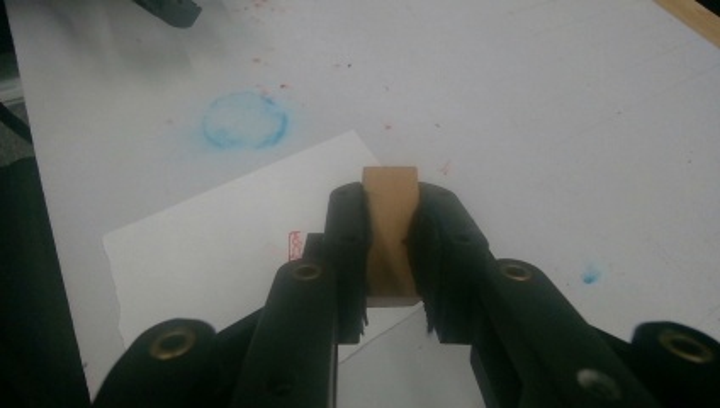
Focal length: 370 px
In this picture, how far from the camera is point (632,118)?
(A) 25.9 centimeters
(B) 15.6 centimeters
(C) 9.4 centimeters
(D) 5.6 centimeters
(A)
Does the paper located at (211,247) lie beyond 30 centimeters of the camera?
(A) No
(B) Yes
(A)
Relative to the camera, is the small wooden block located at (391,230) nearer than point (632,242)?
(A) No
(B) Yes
(B)
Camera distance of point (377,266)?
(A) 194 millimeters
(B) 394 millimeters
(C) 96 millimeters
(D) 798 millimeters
(C)
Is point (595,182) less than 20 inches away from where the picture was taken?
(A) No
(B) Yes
(B)
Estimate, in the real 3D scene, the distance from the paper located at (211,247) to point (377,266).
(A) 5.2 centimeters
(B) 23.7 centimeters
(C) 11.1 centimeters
(C)
